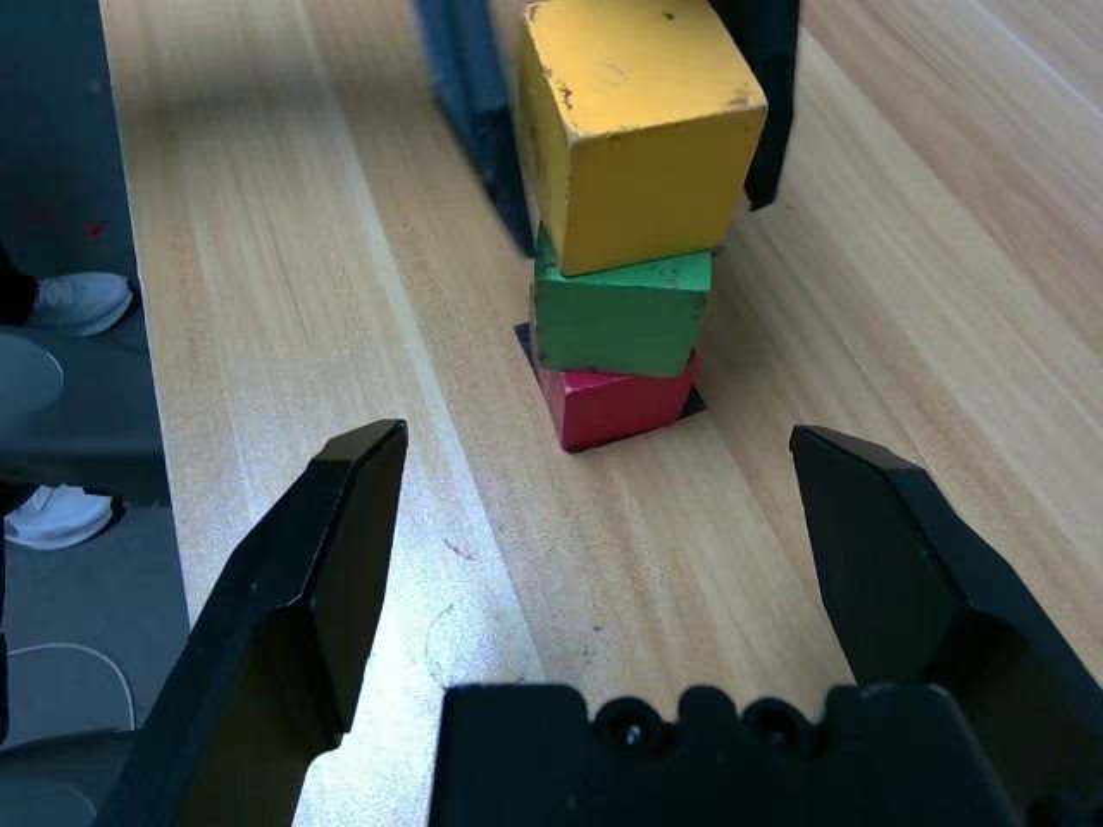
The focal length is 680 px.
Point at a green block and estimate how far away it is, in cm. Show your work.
Pixel: (623, 319)
Endpoints: (533, 296), (700, 320)
Span in pixels = √((700 - 533)² + (320 - 296)²) = 169 px
Actual span ≈ 4.1 cm
Distance from the camera = focal length × actual span / span in pixels = 680 × 4.1 / 169 = 16.5 cm
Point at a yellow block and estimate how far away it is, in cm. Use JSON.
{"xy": [641, 99], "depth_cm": 12.4}
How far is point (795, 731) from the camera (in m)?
0.061
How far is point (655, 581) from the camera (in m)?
0.202
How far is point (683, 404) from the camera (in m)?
0.216
